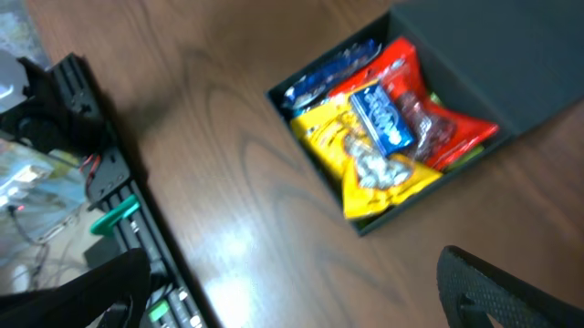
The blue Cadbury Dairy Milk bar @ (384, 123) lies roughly 24.8 centimeters from the fingertips.
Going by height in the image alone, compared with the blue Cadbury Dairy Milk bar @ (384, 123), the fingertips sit lower.
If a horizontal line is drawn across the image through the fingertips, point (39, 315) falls below it.
